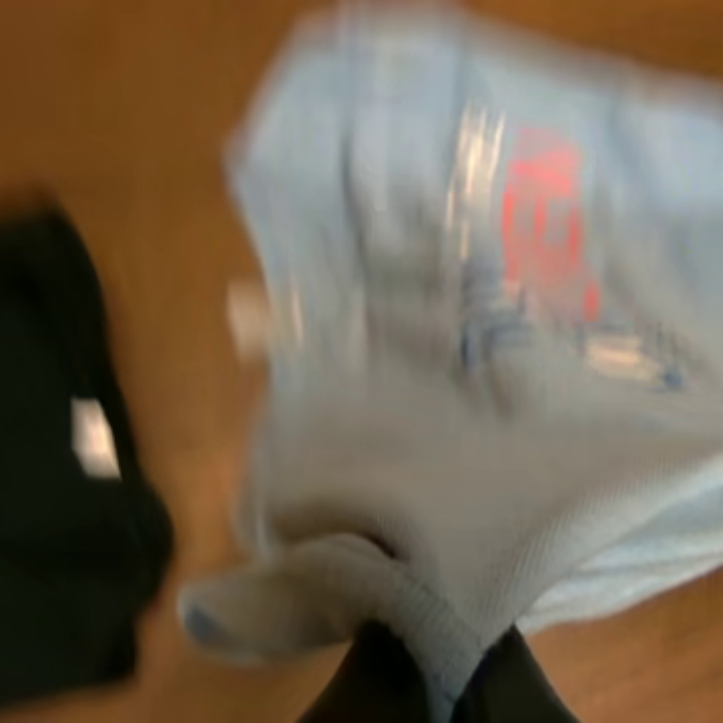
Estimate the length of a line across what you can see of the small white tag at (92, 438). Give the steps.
True size ≈ 3.9 cm
Edge pixels: (84, 400), (100, 476)
Size in the image = √((100 - 84)² + (476 - 400)²) = 78 px
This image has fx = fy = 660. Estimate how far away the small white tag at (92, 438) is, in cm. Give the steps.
Depth = focal length × true size / size in the image = 660 × 3.9 / 78 = 33.0 cm
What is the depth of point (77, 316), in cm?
32.6
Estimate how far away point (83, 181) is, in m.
0.451
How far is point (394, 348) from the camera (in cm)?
43.8
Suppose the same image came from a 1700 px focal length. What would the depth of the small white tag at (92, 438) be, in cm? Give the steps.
Depth = focal length × true size / size in the image = 1700 × 3.9 / 78 = 85.0 cm
